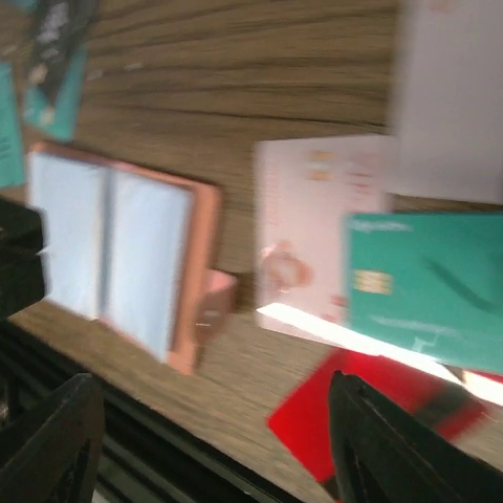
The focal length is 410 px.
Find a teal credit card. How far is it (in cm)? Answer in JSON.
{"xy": [444, 287], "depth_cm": 14.2}
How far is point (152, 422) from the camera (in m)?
0.262
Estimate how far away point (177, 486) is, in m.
0.252
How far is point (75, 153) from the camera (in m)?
0.258
